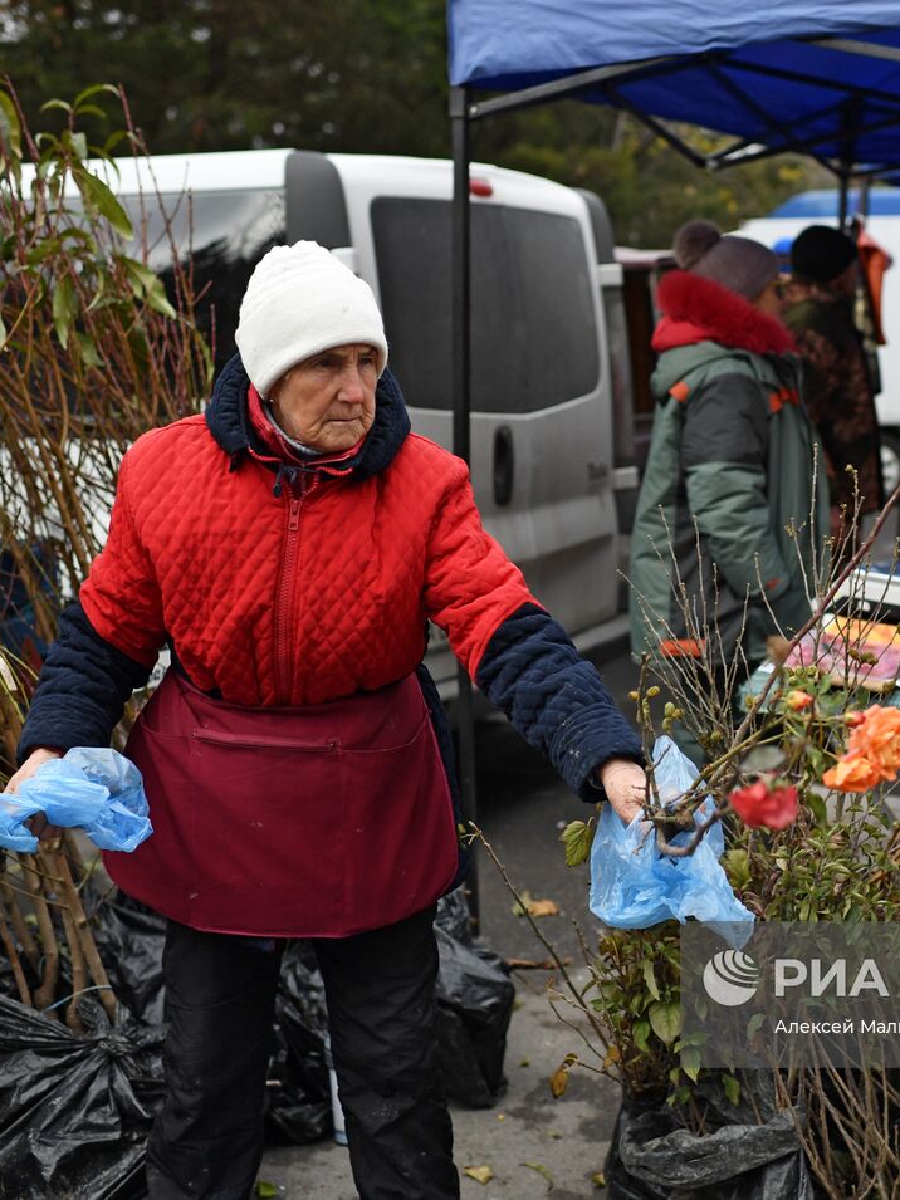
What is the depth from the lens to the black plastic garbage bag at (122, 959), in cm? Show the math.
Edges: (105, 878), (142, 1025)
Physical size across the view ~ 31.3 cm
Size in pixels = sqrt((142 - 105)**2 + (1025 - 878)**2) = 152 px
Focal length ~ 1590 px
Depth = focal length * physical size / size in pixels = 1590 * 31.3 / 152 = 327.4 cm
